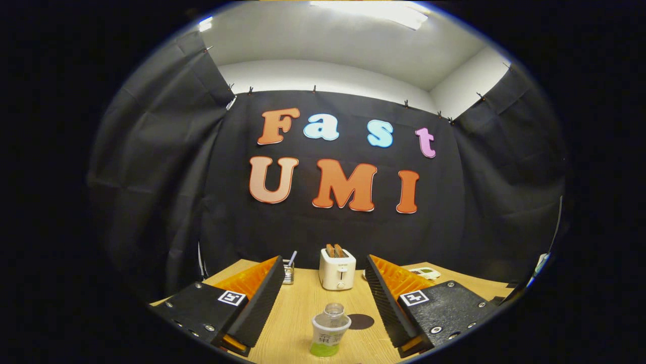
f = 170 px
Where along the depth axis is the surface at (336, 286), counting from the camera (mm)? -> 468 mm from the camera.
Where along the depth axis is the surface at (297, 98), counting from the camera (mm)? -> 1072 mm from the camera.
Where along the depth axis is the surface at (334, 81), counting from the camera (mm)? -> 1530 mm from the camera.
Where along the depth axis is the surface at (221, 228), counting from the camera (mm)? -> 761 mm from the camera.
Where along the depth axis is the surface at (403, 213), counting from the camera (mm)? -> 887 mm from the camera.
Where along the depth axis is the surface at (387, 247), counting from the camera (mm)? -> 830 mm from the camera.
